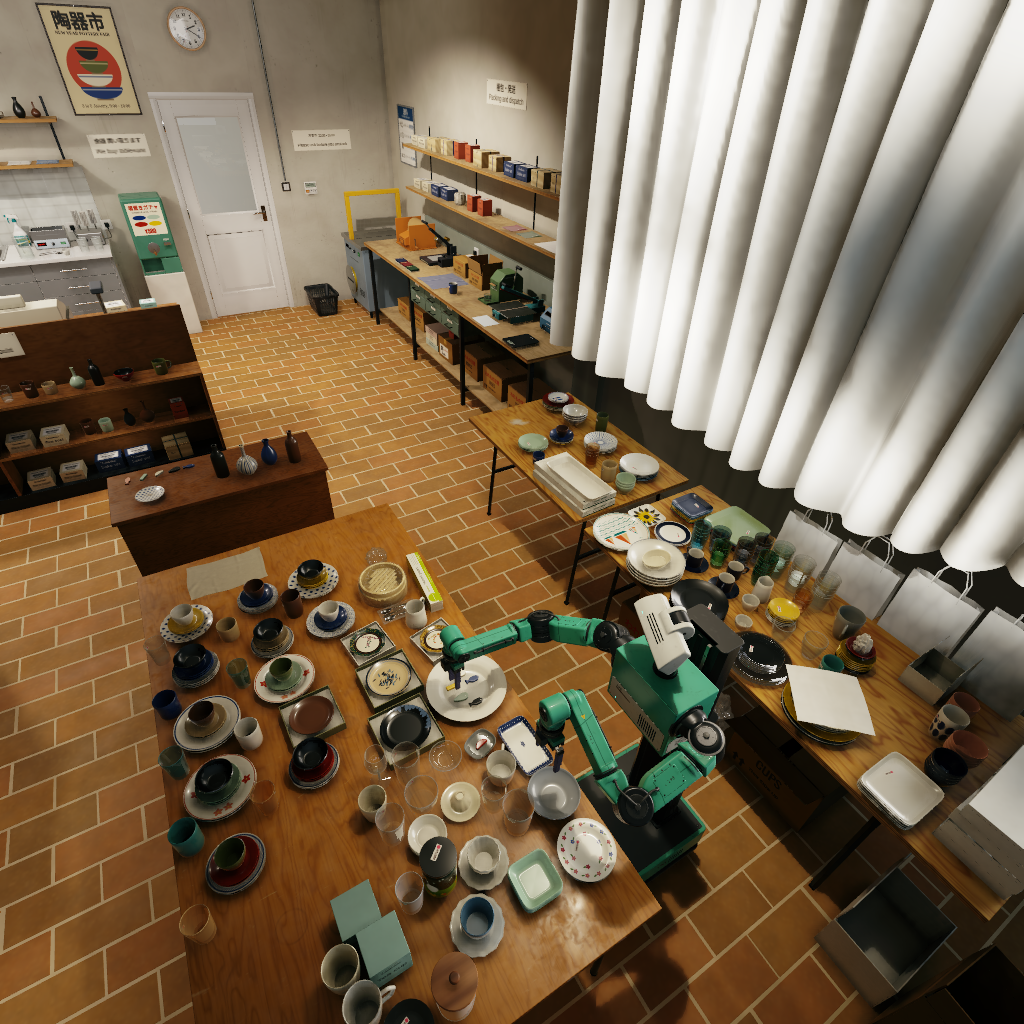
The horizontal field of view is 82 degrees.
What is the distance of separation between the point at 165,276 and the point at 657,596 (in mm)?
6179

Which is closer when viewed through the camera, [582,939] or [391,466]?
[582,939]

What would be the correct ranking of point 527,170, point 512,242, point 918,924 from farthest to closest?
point 512,242, point 527,170, point 918,924

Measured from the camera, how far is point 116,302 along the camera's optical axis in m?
4.108

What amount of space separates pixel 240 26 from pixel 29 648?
5587mm

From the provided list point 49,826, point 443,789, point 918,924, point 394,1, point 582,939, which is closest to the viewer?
point 582,939

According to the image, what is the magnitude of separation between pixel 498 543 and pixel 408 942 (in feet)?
7.944

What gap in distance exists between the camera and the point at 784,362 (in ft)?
7.500

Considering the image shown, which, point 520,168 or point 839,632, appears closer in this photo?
point 839,632

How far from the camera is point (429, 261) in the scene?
17.816ft

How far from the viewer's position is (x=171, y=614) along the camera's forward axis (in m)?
2.169

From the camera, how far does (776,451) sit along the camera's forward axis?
2407mm

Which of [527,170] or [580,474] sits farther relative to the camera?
[527,170]

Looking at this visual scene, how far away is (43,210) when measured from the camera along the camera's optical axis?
5282mm

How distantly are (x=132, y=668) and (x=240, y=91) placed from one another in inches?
215.91

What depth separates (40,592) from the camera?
3.267m

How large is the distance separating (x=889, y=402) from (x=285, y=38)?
634.6 cm

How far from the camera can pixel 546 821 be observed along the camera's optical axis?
5.645ft

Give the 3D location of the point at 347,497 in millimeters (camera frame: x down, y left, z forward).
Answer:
(-100, 1140, 4041)

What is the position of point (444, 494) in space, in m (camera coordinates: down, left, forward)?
(-0.123, 0.475, 4.107)

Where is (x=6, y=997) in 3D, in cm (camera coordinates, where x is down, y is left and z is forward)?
(158.4, 165.0, 190.4)

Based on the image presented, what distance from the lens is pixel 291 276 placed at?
6655 mm

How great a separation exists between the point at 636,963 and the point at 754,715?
3.362ft
